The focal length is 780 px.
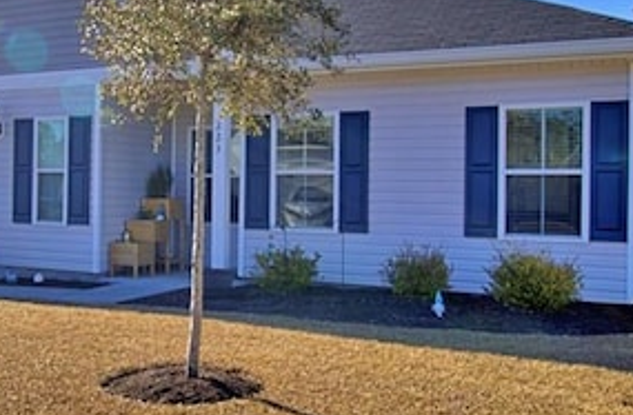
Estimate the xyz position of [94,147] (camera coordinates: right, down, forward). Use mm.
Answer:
(-3267, -881, 11184)

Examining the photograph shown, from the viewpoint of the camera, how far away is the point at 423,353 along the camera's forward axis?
648cm

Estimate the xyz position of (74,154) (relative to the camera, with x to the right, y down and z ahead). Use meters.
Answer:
(-3.63, -0.80, 11.39)

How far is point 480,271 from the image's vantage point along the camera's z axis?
9.81 m

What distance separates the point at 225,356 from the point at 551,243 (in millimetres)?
5001

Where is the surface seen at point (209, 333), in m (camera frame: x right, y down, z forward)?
(-0.99, 1.16, 7.09)

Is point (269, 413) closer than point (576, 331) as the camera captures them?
Yes

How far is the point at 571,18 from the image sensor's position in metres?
9.74

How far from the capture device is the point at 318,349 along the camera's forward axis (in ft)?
21.4

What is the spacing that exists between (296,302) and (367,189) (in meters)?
2.00

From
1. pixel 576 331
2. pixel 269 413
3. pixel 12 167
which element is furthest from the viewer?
pixel 12 167

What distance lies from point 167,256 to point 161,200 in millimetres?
892

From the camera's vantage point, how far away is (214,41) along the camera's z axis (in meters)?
5.06

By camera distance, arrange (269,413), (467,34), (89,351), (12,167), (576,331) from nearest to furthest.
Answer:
1. (269,413)
2. (89,351)
3. (576,331)
4. (467,34)
5. (12,167)

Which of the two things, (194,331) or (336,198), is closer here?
(194,331)

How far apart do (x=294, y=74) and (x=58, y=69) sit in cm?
708

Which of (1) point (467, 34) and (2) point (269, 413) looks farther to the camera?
(1) point (467, 34)

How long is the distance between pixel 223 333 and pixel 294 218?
3730 millimetres

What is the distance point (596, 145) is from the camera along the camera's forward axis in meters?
9.35

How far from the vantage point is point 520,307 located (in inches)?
349

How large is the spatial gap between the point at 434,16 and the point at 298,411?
7.24 meters

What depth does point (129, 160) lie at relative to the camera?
38.5 feet

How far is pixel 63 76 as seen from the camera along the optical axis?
446 inches
